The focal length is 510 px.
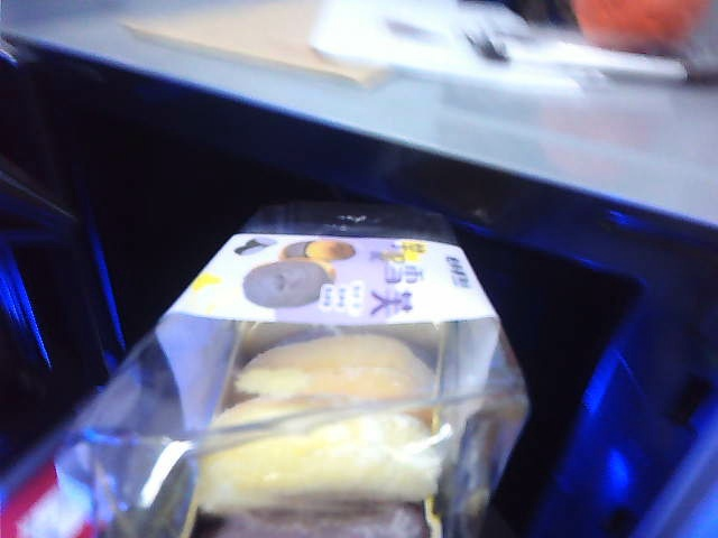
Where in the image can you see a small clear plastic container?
[327,416]

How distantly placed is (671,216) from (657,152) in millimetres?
51

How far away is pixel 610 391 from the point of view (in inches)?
8.04

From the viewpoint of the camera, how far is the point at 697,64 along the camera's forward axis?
0.28 meters

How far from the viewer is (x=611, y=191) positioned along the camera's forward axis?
0.16 meters

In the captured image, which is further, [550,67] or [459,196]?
[550,67]

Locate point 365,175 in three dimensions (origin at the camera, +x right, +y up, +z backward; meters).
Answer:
(0.000, 0.037, -0.204)

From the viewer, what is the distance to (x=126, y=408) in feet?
0.28

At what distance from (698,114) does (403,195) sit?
0.514 feet

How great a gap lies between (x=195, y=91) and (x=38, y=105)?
0.10m

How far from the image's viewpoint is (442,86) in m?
0.24

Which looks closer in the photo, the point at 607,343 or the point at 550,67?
the point at 607,343

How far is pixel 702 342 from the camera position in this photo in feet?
0.58

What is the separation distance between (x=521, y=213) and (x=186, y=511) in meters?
0.14

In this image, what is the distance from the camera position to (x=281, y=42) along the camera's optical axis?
27.7 cm

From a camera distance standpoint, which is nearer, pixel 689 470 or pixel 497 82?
pixel 689 470

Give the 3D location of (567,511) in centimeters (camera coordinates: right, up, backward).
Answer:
(9.7, -11.8, -24.7)

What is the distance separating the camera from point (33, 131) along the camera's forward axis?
25.9cm
